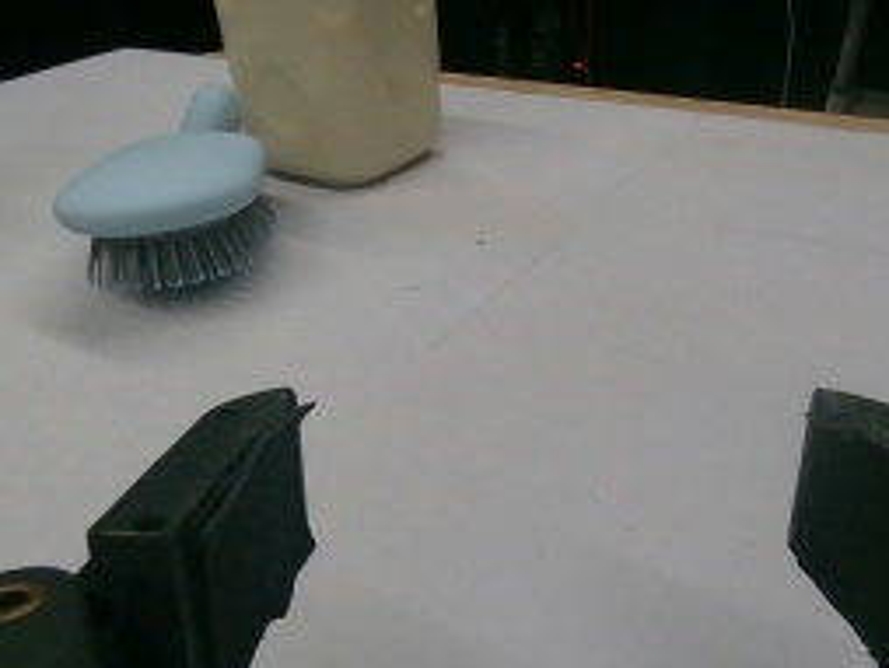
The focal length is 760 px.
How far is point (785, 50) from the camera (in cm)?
150.7
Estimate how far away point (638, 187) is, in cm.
35.1
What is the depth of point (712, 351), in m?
0.241
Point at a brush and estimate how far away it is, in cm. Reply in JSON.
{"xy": [166, 204], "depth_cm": 24.8}
